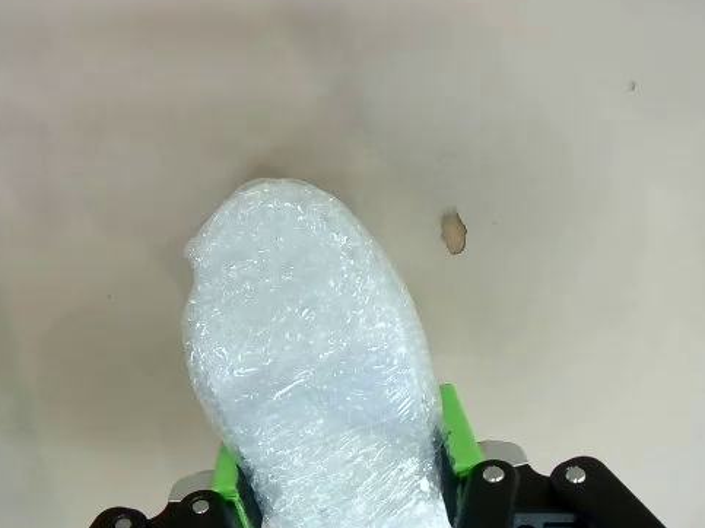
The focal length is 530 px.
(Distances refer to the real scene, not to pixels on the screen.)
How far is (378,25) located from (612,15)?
9.7 cm

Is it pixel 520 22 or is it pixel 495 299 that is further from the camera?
pixel 495 299

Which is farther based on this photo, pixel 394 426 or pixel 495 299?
pixel 495 299

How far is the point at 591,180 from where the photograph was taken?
19.6 centimetres

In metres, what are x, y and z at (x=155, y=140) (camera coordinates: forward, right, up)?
(0.167, -0.066, 0.042)

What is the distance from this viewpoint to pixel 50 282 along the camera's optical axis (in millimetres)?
175

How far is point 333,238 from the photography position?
119 millimetres

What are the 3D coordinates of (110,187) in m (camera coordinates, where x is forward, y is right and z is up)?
(0.169, -0.084, 0.027)

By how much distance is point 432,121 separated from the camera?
180mm

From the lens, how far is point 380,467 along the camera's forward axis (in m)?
0.124

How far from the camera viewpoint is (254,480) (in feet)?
0.395

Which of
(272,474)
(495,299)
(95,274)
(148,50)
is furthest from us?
(495,299)

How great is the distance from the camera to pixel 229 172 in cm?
17.4

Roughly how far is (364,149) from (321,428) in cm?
9.9

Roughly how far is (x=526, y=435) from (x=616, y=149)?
0.444 feet

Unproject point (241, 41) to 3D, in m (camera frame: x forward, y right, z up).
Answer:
(0.161, -0.036, 0.074)

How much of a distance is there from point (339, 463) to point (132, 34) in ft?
0.482

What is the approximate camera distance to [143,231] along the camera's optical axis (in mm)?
176

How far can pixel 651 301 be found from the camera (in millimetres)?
221

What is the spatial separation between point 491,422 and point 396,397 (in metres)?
0.124

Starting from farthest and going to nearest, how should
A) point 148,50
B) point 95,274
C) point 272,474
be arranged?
1. point 95,274
2. point 148,50
3. point 272,474
